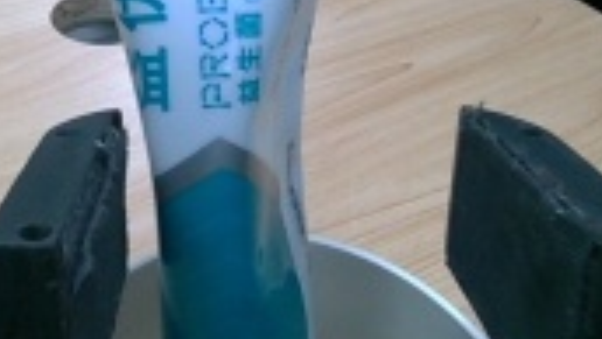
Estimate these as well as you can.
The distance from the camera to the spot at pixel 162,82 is 0.079 m.
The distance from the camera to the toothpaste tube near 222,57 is 0.079 m.
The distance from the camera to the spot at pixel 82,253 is 0.076 m.
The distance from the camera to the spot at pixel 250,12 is 0.079 m.
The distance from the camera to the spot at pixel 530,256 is 0.085 m.
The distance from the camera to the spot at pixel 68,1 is 0.365 m.
